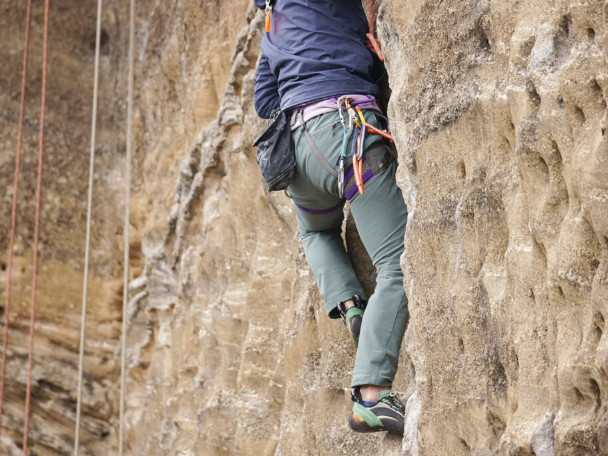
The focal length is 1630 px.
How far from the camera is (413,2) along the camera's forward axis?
501 cm

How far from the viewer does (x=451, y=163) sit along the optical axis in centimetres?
470

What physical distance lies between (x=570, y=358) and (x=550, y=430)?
0.66 ft

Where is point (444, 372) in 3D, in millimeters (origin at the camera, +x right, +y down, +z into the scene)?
(394, 405, 4561)

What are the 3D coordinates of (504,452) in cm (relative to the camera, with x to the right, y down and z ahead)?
(49, 55, 397)

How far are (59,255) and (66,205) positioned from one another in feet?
1.31

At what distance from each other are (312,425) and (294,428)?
424mm

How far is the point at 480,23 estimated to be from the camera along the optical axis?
14.9 ft

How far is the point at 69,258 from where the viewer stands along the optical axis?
1191 cm

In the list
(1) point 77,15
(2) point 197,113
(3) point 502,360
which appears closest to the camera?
(3) point 502,360

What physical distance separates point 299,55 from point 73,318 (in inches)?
266

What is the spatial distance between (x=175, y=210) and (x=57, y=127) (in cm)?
203

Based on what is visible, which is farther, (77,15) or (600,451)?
(77,15)

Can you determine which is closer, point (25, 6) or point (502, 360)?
point (502, 360)

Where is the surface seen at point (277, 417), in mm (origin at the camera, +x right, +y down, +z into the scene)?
(-125, 911, 7831)

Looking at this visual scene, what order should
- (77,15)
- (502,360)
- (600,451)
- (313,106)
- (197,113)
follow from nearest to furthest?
(600,451)
(502,360)
(313,106)
(197,113)
(77,15)

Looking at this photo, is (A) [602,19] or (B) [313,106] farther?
(B) [313,106]

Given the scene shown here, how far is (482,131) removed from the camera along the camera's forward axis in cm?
451

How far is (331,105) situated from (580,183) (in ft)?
5.28

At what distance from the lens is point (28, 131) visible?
39.1 ft

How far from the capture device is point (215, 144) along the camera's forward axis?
9.50 metres

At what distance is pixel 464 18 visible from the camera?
15.2 feet

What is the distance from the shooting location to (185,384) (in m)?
9.50
